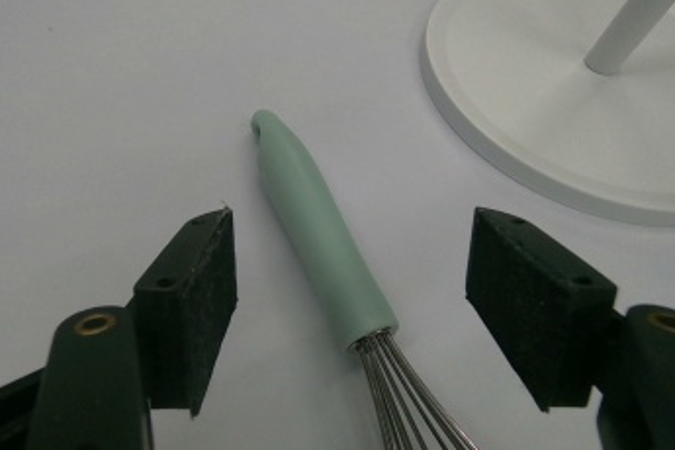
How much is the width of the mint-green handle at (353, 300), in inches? 0.9
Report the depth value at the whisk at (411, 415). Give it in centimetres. 14.9
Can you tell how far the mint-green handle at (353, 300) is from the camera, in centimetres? 14.7
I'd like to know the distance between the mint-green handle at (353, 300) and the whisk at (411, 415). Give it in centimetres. 4.6
